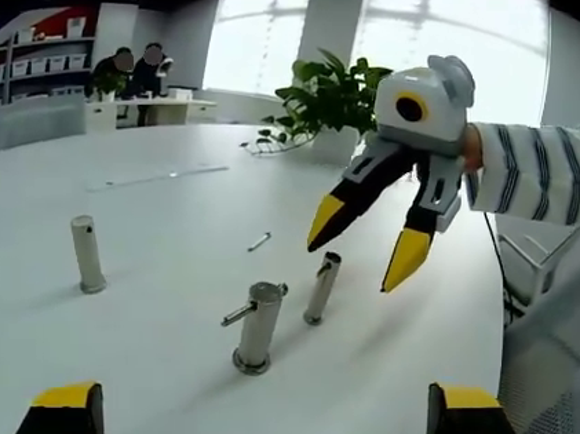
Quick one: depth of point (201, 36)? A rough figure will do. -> approximately 3.75m
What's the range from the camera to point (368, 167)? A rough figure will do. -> approximately 0.24m
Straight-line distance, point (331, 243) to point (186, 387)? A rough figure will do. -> approximately 0.27m
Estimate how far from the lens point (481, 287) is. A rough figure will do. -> approximately 0.37m
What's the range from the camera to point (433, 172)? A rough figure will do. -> approximately 0.22m
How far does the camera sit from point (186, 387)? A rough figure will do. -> approximately 0.15m
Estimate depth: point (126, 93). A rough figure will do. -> approximately 2.84m
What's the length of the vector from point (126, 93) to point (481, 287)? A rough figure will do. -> approximately 3.67m
